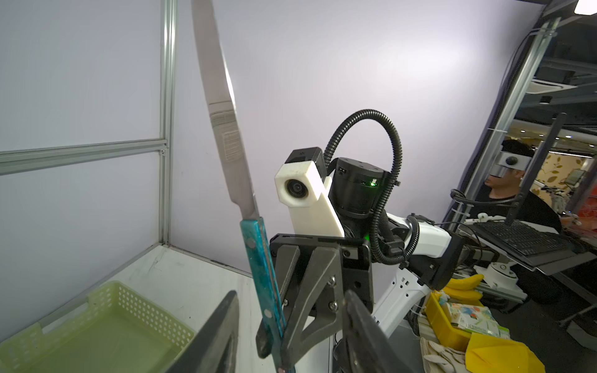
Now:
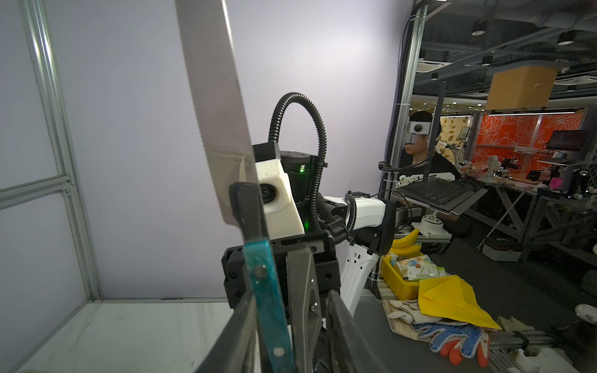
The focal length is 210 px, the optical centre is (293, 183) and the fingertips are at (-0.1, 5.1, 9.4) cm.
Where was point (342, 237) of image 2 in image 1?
[398, 259]
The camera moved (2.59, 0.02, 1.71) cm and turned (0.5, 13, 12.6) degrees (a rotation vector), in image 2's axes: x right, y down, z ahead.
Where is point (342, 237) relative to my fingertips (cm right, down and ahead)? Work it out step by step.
Match in image 1: (398, 259)
Lens distortion: small
With the camera's turn undone = (398, 259) rotated by (-0.5, -13, -12.6) degrees = (357, 237)
Disparity in x = 357 - 342 = 15 px
Pixels from centre = 357 - 293 = 64 px
Depth = (focal length × move right - pixels from centre × move ahead) / disparity = (210 × 2.59 - 64 × 1.71) / 15 = (543.9 - 109.44) / 15 = 434.46 / 15 = 29.0 cm
Right of the camera ≈ 6.8 cm
Down from the camera ≈ 7.0 cm
From the fingertips = (right, down, depth) - fingertips = (6.8, 7.0, 29.0) - (-0.1, 5.1, 9.4) = (6.9, 1.9, 19.6) cm
Between the fingers? no
